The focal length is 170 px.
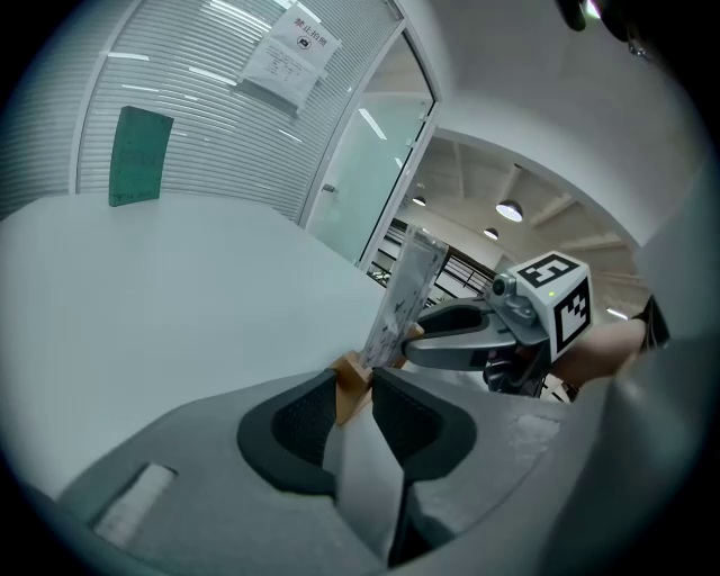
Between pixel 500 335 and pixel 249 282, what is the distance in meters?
0.30

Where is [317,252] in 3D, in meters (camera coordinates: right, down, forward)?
(-0.106, -0.088, 0.437)

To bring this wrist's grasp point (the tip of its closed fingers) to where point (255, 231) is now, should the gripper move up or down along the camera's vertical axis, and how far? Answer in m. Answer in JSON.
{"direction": "up", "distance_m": 0.196}

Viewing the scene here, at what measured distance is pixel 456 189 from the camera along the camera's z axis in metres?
4.58

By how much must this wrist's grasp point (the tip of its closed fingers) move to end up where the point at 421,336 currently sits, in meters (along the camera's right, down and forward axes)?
(0.052, -0.005, 0.041)

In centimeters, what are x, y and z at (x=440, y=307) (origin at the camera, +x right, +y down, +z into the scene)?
(10.5, 2.8, 20.3)

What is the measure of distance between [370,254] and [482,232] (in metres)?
5.03

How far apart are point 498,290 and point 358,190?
6.485 feet

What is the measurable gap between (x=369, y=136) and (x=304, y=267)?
2.12 metres

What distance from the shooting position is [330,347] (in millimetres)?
190

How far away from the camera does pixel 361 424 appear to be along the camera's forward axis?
0.12 meters

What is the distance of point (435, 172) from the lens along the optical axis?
436.6 cm

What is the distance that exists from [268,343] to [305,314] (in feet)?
0.23

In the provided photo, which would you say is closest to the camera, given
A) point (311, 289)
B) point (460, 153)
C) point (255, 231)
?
point (311, 289)

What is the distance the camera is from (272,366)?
139mm

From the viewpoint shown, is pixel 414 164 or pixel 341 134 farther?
pixel 414 164

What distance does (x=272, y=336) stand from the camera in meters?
0.17

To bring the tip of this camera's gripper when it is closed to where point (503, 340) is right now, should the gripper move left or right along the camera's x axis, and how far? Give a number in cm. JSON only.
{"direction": "right", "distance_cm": 11.5}

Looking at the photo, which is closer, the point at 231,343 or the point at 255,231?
the point at 231,343

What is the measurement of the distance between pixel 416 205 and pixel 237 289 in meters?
6.74

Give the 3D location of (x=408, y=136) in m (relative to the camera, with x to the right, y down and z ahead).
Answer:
(0.525, -1.549, 1.386)

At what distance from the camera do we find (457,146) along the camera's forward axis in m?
3.02

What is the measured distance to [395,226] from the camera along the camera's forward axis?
198.9cm

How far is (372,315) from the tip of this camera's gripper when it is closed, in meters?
0.18

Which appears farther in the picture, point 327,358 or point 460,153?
point 460,153

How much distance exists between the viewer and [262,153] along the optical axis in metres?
0.60

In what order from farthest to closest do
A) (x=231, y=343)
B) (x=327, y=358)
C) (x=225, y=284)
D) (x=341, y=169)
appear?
(x=341, y=169), (x=225, y=284), (x=327, y=358), (x=231, y=343)
